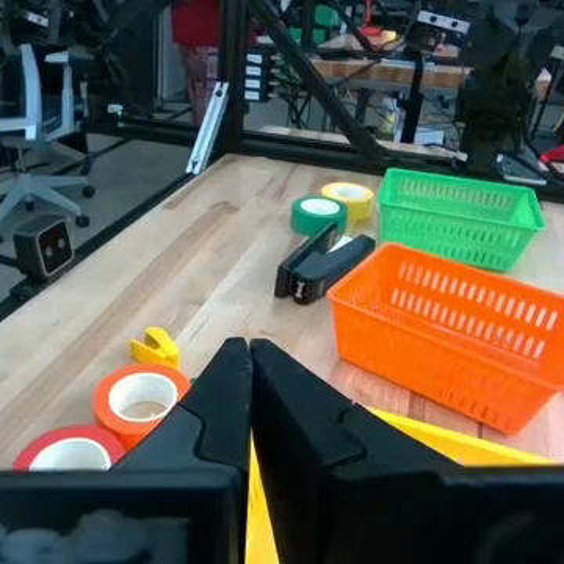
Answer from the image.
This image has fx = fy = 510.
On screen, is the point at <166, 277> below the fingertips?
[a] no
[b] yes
[a] no
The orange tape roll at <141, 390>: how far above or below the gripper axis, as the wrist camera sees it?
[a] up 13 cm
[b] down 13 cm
[b] down 13 cm
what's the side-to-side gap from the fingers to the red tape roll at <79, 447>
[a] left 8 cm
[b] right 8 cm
[a] left 8 cm
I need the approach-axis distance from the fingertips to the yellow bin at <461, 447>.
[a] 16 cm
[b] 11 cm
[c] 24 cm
[b] 11 cm
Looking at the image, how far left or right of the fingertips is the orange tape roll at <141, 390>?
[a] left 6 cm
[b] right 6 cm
[a] left 6 cm
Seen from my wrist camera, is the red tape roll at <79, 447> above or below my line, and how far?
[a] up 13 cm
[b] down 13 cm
[b] down 13 cm
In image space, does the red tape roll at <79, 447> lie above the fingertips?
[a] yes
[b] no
[b] no
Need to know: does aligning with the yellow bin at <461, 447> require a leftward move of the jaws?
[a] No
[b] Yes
[a] No
